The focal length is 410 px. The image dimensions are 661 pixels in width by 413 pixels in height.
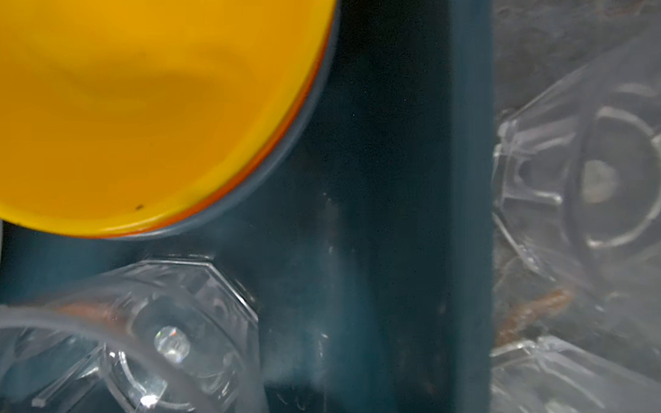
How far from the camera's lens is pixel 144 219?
0.080m

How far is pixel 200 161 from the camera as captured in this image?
3.30 inches

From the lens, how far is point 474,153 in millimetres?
84

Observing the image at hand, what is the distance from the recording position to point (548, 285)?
6.49 inches

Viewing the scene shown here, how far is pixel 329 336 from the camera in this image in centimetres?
14.9

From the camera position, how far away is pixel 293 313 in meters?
0.150

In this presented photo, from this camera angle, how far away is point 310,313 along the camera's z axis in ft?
0.491

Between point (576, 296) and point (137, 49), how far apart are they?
16.4 cm

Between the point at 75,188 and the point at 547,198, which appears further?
the point at 547,198

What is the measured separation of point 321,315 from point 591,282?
9.2cm

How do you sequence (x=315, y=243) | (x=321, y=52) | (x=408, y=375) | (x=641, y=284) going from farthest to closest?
(x=641, y=284) → (x=315, y=243) → (x=408, y=375) → (x=321, y=52)

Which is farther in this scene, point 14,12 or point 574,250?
point 574,250

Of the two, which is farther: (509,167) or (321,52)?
(509,167)

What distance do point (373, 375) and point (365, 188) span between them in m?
0.056

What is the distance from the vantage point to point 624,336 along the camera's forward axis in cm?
16.8

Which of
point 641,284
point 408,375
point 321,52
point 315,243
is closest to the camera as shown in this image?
point 321,52

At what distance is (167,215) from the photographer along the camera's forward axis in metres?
0.081

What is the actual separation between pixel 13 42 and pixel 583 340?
20.3 cm

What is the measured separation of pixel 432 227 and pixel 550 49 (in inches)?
3.91

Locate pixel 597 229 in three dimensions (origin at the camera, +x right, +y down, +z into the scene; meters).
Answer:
(0.087, 0.008, 0.165)

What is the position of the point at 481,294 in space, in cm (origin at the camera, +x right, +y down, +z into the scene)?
(2.7, 1.6, 8.6)

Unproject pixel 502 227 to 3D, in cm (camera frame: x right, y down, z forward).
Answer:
(5.7, 0.7, 16.2)
